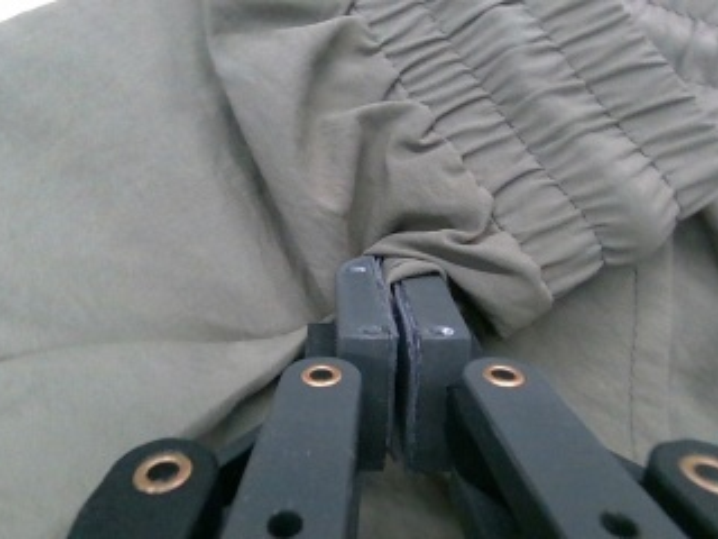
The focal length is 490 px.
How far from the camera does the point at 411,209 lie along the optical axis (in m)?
0.113

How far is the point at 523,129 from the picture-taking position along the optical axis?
0.120 metres

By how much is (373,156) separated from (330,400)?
74 mm

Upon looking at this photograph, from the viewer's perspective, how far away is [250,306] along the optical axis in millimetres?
123

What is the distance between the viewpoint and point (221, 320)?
0.121m

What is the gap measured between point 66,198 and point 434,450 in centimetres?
11.9

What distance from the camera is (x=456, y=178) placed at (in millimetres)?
113

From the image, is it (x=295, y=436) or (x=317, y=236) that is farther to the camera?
(x=317, y=236)

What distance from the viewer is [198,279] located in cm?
12.6

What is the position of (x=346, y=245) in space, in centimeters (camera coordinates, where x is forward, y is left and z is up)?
(12.0, 0.3, 0.6)

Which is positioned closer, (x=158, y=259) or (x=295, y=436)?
(x=295, y=436)

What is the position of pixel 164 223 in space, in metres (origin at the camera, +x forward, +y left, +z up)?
(0.132, 0.053, 0.013)

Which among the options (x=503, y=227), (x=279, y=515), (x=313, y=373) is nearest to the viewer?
(x=279, y=515)

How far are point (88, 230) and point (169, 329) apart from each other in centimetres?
3.8

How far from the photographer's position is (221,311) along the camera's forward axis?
0.401 feet

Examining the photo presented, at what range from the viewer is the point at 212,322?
0.121 metres

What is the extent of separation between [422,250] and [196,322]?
0.194ft

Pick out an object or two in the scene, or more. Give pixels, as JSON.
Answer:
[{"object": "gathered elastic waistband", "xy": [541, 147]}]
